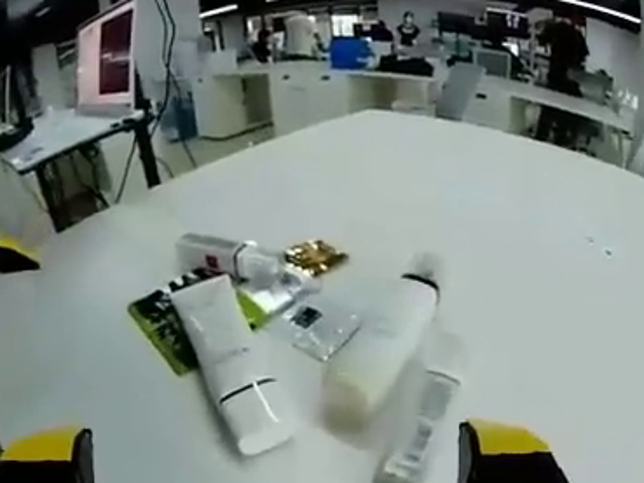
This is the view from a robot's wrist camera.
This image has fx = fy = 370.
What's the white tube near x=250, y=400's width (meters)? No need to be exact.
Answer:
Approx. 0.04 m
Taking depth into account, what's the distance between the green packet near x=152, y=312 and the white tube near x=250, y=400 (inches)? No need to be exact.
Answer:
Approx. 7 in
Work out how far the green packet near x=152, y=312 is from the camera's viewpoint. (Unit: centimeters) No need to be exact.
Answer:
Approx. 34 cm
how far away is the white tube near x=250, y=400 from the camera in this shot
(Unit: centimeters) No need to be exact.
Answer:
Approx. 22 cm
